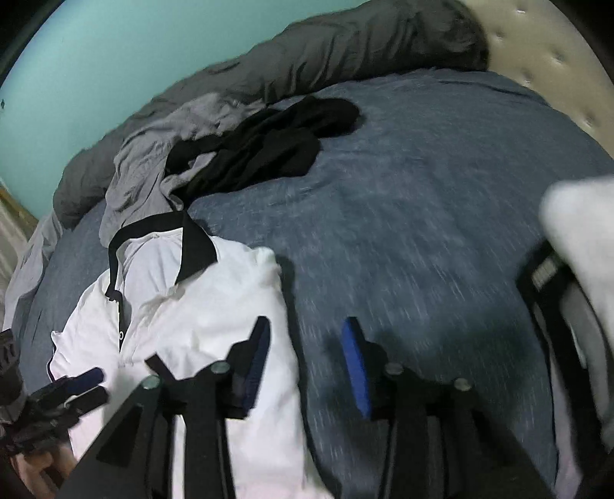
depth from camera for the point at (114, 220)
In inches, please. 17.1 in
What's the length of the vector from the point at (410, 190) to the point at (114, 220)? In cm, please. 62.3 cm
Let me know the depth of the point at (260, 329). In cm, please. 11.0 cm
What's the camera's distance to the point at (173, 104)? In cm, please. 51.9 cm
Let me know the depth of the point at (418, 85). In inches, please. 14.3 in
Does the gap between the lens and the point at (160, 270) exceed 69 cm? no
